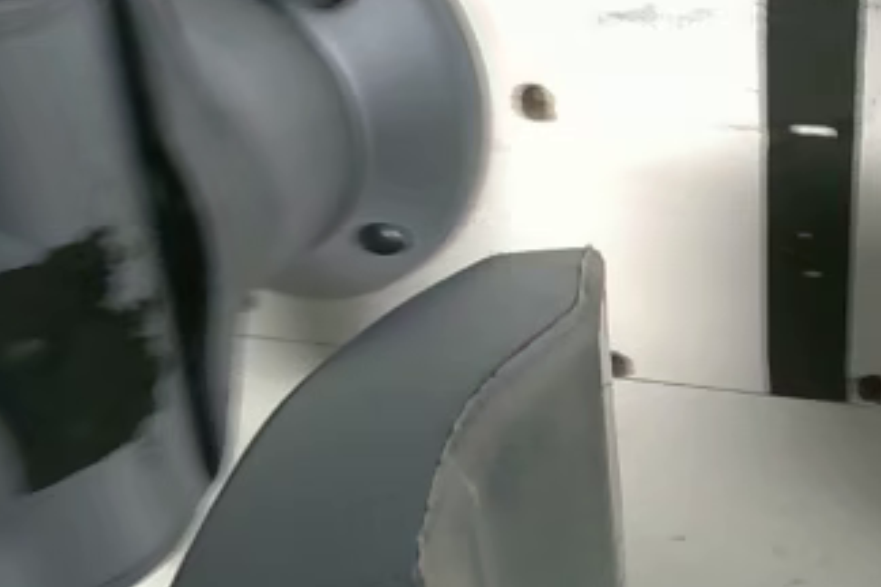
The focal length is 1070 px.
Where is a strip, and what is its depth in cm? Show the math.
Position in the image: (814, 58)
Edges: (765, 52), (860, 52)
Size in the image = 860 - 765 = 95 px
Physical size ≈ 1.9 cm
Depth = focal length · physical size / size in the image = 1070 · 1.9 / 95 = 21.4 cm
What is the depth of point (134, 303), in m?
0.173
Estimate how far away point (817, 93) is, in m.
0.221
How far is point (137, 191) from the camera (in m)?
0.169
